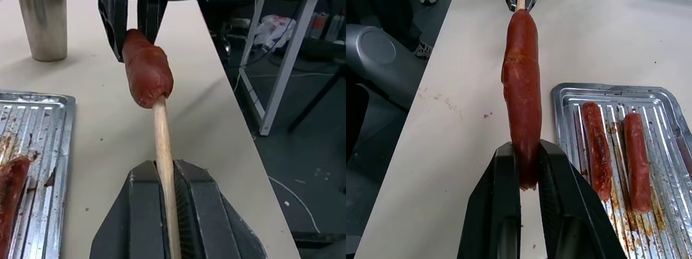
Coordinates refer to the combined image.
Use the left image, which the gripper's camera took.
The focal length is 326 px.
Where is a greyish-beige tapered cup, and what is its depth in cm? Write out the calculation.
Position in the image: (47, 22)
Edges: (24, 22), (65, 22)
Apparent size = 65 - 24 = 41 px
Actual size: about 5.1 cm
Distance from the camera = focal length * actual size / apparent size = 326 * 5.1 / 41 = 40.6 cm
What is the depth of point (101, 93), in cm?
34.8
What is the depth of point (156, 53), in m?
0.139
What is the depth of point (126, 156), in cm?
25.8
